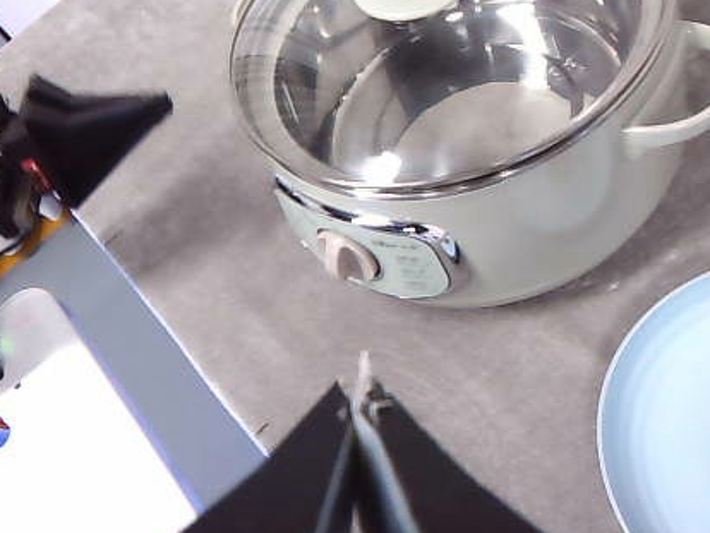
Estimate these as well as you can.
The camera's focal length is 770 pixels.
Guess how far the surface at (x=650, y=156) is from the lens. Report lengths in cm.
Looks like 38.4 cm.
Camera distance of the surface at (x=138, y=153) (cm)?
64.5 cm.
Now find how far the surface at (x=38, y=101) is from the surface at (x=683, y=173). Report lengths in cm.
approx 38.0 cm
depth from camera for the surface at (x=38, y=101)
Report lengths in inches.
17.1 in, roughly.
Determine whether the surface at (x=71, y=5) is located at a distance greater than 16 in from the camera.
Yes
